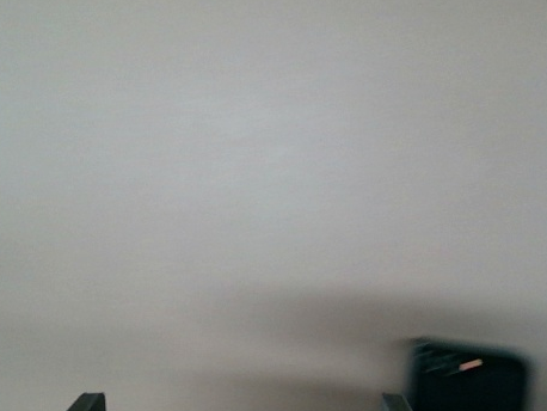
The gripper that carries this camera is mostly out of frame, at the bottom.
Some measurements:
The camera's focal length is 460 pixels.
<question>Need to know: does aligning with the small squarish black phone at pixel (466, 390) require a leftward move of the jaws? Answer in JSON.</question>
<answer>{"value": false}</answer>
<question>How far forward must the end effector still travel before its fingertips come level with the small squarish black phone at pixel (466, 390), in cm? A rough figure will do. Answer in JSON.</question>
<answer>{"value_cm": 9}</answer>
